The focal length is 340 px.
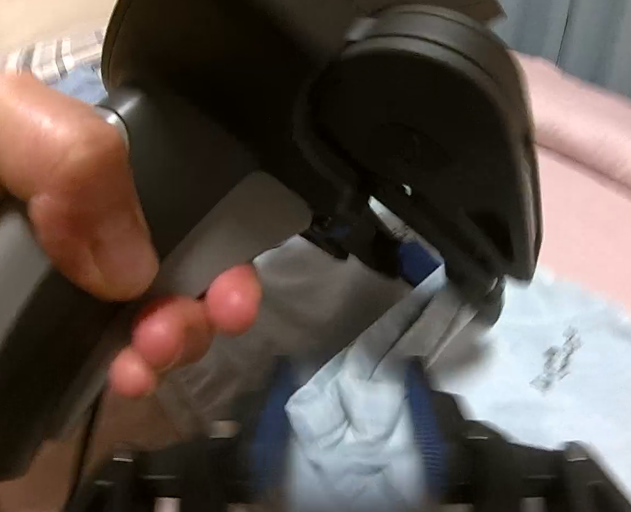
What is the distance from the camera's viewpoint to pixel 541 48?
0.74 m

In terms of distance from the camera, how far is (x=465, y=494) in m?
0.06

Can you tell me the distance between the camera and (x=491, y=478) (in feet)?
0.17

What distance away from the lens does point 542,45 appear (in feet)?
2.40
